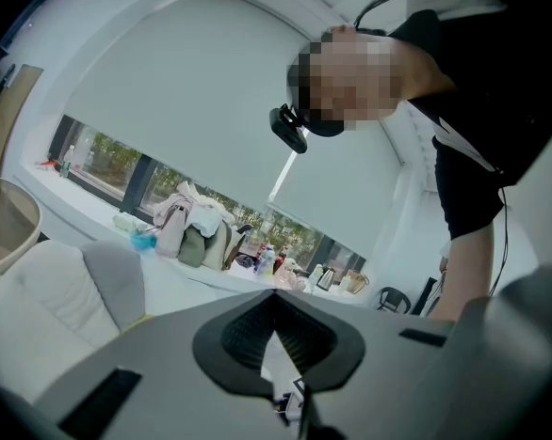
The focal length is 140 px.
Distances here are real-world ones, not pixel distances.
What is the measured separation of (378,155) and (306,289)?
71.01 inches

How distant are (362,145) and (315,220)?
3.432 ft

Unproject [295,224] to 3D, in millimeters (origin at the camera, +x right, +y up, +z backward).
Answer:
(186, -41, -1354)

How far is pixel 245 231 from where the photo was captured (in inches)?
29.81

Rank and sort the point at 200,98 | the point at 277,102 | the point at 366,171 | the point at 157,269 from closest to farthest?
the point at 157,269
the point at 200,98
the point at 277,102
the point at 366,171

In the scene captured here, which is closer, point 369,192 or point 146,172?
point 146,172

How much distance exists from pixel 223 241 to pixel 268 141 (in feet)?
2.301

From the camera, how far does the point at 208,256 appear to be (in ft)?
2.221

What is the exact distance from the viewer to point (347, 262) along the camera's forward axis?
1720 mm

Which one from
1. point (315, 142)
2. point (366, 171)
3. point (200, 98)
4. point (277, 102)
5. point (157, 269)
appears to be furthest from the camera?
point (366, 171)

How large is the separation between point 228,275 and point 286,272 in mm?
472

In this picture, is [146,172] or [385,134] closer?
[146,172]

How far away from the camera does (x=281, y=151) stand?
36.81 inches

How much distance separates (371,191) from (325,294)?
1.307 meters

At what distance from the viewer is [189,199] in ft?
2.213

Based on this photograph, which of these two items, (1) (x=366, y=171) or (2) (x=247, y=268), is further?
(1) (x=366, y=171)

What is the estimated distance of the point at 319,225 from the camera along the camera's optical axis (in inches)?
48.62

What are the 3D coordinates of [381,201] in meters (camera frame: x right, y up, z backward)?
(1.429, 0.253, -1.676)

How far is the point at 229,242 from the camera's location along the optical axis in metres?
0.697

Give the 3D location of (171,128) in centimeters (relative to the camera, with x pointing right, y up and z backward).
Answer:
(-59.0, 52.6, -61.6)

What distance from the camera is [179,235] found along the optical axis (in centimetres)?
58.3

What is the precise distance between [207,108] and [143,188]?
0.640 m

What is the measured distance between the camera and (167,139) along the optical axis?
62.0 centimetres
